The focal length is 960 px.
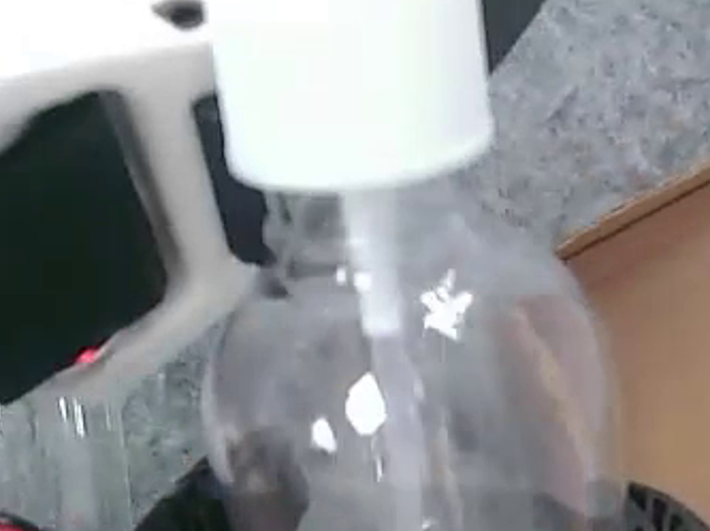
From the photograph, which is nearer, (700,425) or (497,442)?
(497,442)

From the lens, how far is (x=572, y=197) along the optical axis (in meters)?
0.32

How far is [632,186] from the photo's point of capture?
1.045 feet

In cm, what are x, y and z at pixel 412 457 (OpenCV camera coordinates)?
(0.6, 2.0, 9.8)

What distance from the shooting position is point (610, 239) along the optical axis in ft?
1.05

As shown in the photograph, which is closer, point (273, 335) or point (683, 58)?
point (273, 335)

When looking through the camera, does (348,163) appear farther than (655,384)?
No

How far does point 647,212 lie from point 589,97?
4.4cm

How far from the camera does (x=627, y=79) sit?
1.070 feet

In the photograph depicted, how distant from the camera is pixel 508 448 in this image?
0.324ft

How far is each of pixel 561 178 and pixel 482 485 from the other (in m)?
0.23

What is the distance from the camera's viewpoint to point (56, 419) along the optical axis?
0.961 ft

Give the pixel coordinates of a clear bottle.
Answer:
(425, 412)

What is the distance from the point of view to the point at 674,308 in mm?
314

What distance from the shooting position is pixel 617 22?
13.02 inches

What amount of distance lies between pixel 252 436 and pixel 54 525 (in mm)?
204

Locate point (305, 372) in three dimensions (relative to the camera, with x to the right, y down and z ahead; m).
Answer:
(-0.005, 0.011, 0.101)

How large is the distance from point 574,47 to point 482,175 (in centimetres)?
5.6
